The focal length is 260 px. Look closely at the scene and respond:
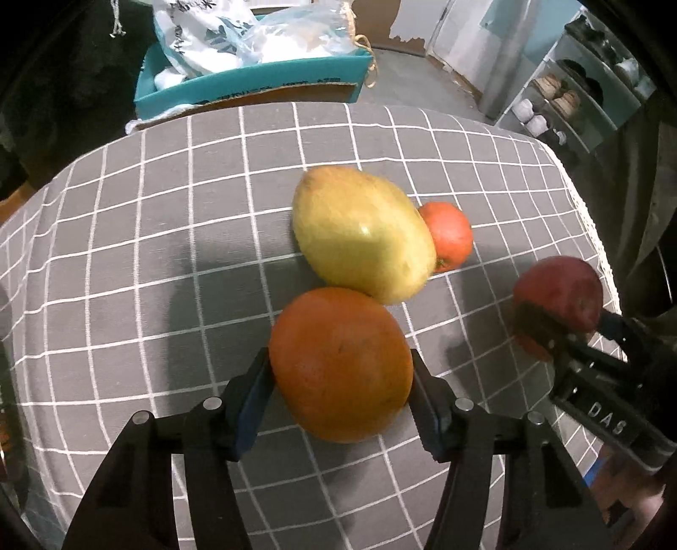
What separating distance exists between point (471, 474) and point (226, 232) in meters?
0.164

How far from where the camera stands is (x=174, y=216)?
0.140m

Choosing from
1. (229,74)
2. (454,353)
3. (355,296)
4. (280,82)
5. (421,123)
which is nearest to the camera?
(355,296)

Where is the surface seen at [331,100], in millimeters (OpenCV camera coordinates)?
(-9, -295, 340)

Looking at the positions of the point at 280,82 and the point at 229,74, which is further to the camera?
the point at 280,82

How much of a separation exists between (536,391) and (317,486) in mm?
183

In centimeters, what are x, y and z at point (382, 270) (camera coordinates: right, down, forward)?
(1.8, -0.6, 10.2)

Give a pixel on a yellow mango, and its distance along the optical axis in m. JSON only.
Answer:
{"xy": [362, 233], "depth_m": 0.096}

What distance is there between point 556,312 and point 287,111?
0.224 meters

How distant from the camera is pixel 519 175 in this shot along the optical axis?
8.46 inches

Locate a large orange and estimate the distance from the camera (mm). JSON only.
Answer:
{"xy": [341, 365], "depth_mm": 77}

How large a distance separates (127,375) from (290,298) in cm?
11.0

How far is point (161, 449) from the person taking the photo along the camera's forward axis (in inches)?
2.17

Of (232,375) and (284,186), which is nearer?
(232,375)

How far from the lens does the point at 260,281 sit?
14.6 cm

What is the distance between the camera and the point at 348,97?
0.344m

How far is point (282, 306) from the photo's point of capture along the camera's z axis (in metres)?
0.145

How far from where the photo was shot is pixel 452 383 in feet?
0.490

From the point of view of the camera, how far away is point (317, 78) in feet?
0.939
